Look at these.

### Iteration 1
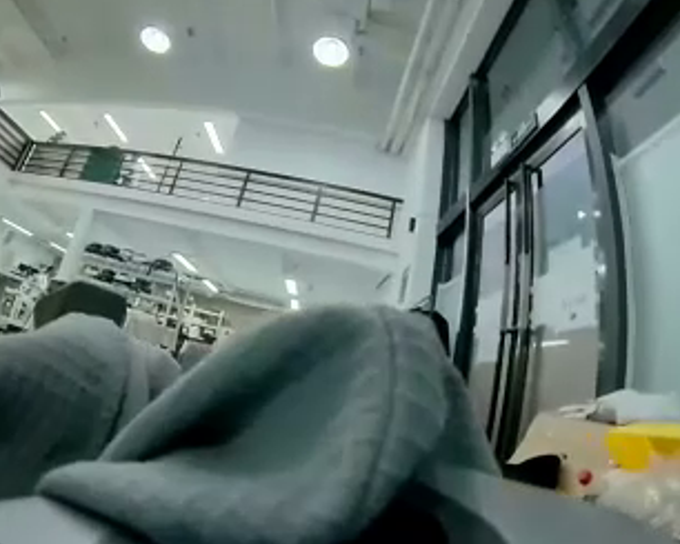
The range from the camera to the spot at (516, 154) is 2.5 metres.

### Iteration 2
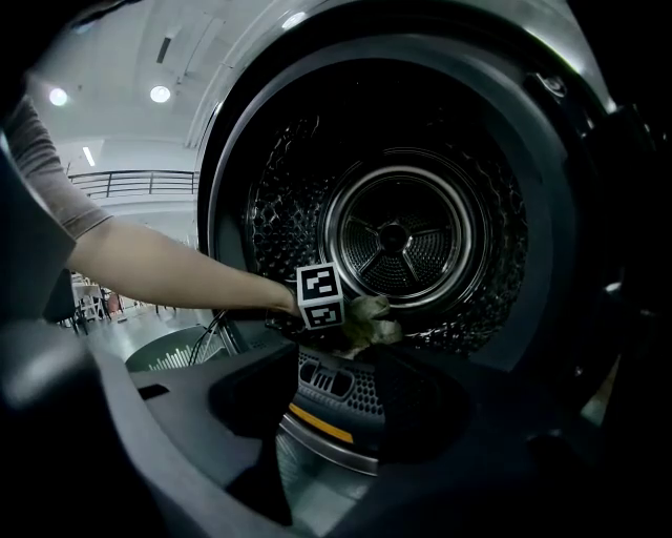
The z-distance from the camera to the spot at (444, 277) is 0.4 metres.
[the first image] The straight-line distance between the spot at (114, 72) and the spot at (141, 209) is 2.9 metres.
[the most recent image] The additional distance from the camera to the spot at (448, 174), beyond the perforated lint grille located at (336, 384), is 0.2 metres.
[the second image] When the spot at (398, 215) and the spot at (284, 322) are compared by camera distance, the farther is the spot at (398, 215).
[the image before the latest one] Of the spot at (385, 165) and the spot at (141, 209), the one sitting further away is the spot at (385, 165).
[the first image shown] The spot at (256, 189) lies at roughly 5.4 metres from the camera.
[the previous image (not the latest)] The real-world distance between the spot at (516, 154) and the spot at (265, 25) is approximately 4.2 metres.
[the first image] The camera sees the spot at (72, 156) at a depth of 5.1 metres.
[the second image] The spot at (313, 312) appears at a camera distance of 0.2 metres.
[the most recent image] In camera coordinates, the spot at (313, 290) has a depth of 0.2 metres.
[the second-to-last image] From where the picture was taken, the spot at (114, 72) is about 4.9 metres away.
